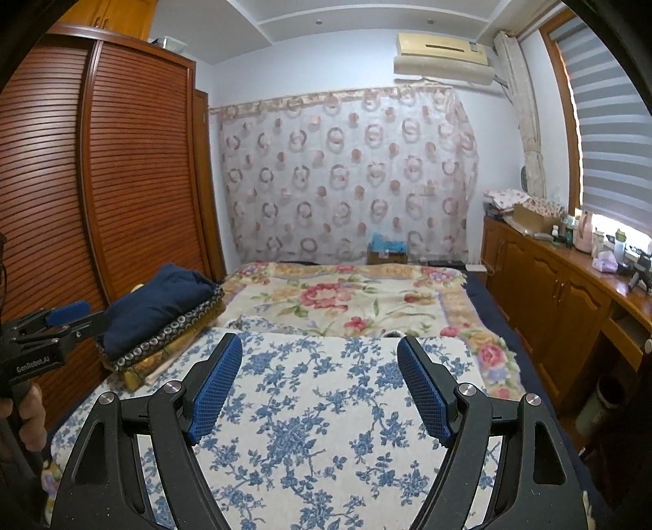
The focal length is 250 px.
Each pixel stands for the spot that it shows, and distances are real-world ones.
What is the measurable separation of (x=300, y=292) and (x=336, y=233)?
987mm

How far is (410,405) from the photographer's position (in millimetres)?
290

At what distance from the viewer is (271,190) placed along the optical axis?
2.11 m

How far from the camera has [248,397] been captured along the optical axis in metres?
0.33

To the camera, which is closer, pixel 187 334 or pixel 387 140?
pixel 187 334

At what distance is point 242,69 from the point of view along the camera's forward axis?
1747 millimetres

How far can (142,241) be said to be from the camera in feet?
2.96

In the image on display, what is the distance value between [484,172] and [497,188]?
180 millimetres

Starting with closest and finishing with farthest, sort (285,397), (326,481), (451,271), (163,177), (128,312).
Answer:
(326,481) → (285,397) → (128,312) → (163,177) → (451,271)

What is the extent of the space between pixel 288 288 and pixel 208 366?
1.24m

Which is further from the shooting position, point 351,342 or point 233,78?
point 233,78

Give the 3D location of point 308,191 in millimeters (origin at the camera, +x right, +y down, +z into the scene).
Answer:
(-92, -661, 2061)

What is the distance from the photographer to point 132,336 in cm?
34.3

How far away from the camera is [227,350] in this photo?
0.10m

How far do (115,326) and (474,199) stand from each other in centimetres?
233.1

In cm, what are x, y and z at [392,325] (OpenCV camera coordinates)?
(28.0, 21.5, 91.7)

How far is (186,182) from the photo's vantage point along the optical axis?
117.2 centimetres
